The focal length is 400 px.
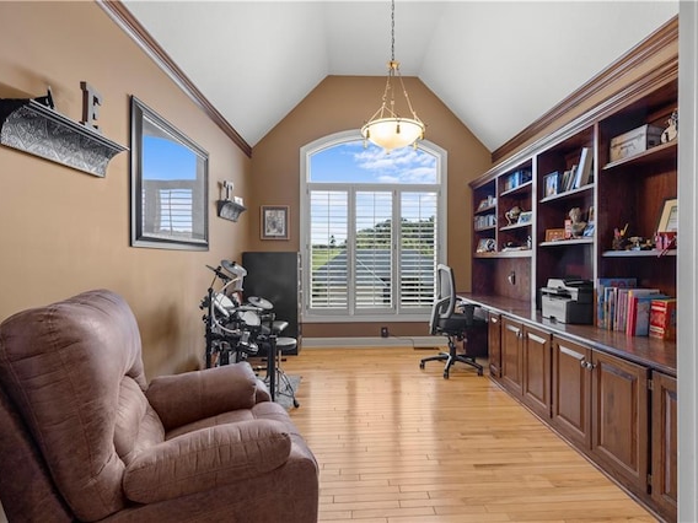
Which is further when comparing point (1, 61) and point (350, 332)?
point (350, 332)

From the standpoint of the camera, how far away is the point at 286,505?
1341mm

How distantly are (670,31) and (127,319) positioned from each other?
3.52m

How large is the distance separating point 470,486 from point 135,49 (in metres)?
3.24

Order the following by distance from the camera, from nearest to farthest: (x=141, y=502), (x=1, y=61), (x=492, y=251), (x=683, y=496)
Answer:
1. (x=683, y=496)
2. (x=141, y=502)
3. (x=1, y=61)
4. (x=492, y=251)

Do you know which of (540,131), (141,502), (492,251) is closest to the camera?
(141,502)

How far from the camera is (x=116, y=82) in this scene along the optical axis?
2292 millimetres

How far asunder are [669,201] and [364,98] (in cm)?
402

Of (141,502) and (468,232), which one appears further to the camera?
(468,232)

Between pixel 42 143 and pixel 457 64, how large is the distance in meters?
4.19

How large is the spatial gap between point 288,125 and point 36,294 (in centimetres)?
433

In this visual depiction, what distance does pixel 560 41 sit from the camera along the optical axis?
3.17 meters

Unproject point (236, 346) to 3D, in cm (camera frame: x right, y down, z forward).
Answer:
(-83, 63, 298)

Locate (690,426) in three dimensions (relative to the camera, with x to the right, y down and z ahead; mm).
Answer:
(729, 353, 819)

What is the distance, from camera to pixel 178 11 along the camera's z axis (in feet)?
8.62

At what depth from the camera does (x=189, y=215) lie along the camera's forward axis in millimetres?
3338

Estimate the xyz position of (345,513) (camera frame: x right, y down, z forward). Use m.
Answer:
(-0.01, 1.25, 1.98)

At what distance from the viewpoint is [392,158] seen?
5.61 metres

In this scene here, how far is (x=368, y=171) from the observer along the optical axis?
5583 millimetres

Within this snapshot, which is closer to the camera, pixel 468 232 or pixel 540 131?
pixel 540 131

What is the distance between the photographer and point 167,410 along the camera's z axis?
1902 millimetres

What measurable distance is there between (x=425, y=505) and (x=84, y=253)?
6.97ft

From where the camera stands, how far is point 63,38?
1.84 metres
